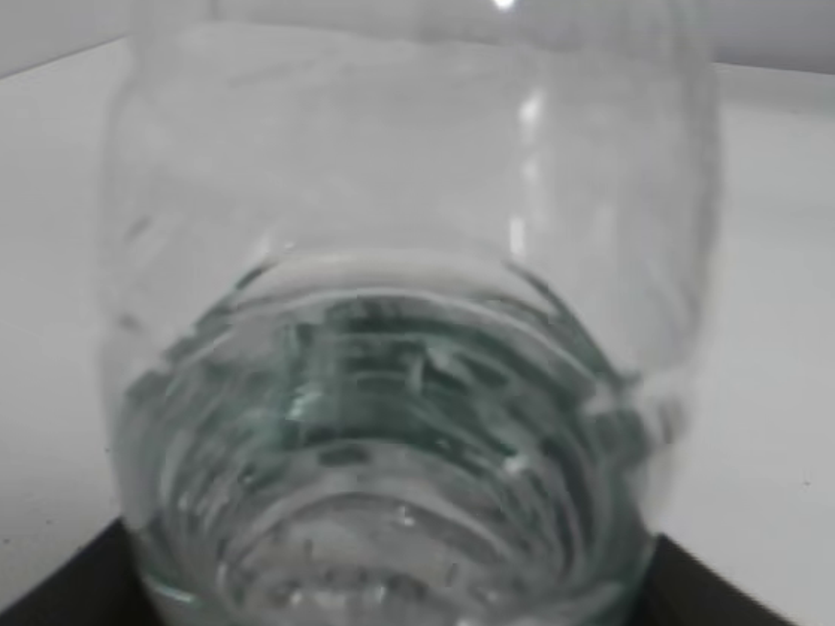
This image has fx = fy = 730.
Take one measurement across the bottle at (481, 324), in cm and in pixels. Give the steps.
Real size ≈ 20.5 cm
Endpoints: (109, 324), (699, 324)
Apparent size = 699 − 109 = 590 px
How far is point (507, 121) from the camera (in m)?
0.417
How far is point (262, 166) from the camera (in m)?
0.360
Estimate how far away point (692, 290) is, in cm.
27.9
